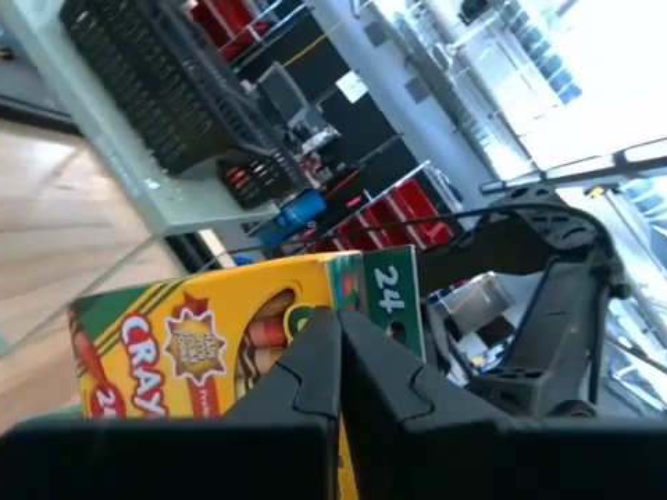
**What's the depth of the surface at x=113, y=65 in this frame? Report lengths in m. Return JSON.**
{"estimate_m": 0.269}

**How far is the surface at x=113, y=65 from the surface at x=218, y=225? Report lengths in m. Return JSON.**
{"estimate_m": 0.130}

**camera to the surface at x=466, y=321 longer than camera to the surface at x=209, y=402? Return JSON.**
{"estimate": true}

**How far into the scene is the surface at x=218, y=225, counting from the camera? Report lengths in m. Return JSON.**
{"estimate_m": 0.342}

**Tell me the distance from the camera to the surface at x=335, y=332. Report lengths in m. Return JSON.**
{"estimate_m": 0.090}

